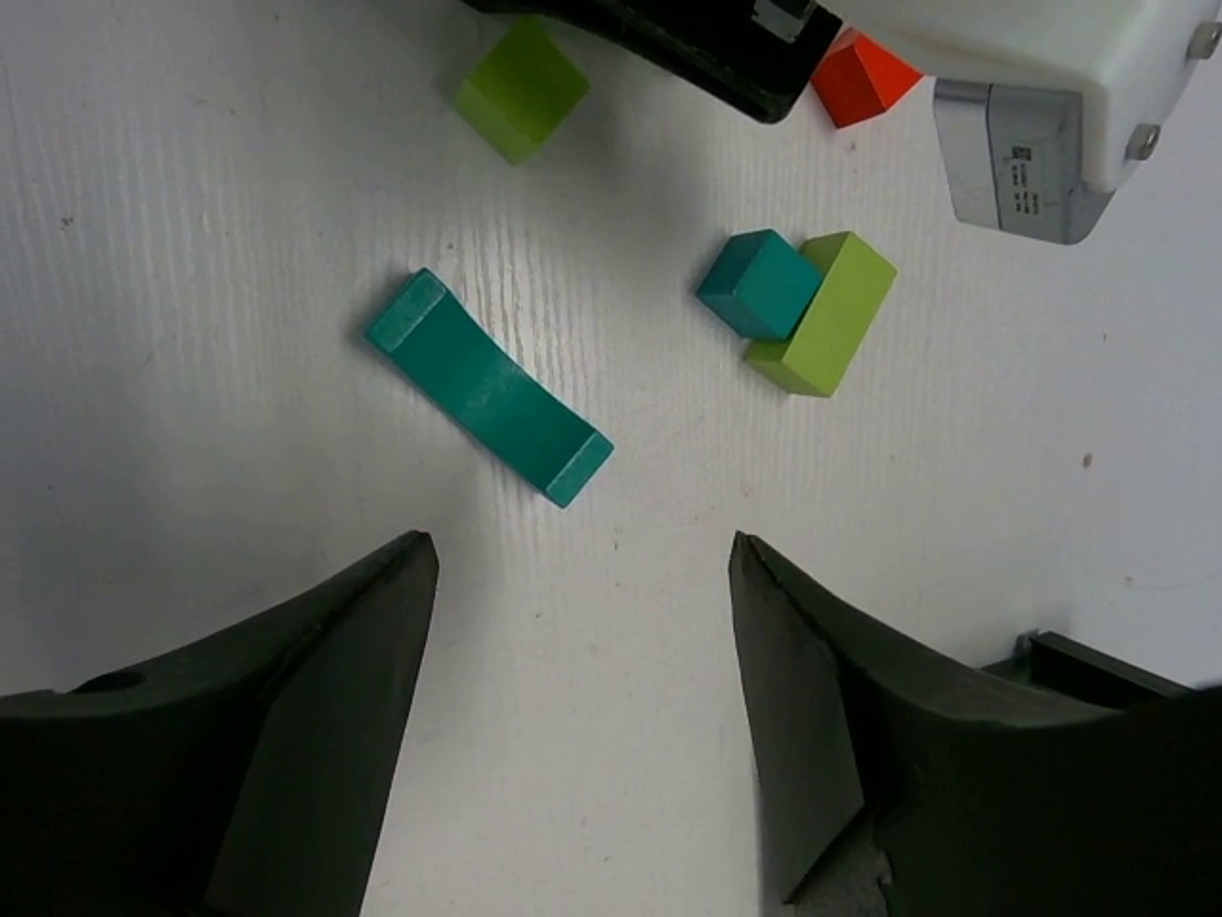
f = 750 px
- Were the teal cube @ (760,285) swapped with the teal bar @ (426,333), would the teal cube @ (760,285) move toward the right side of the frame?
= no
- Which direction, left or right, must x grow across the image so that the teal cube @ (760,285) gets a smaller x than the teal bar @ (426,333)?
= left
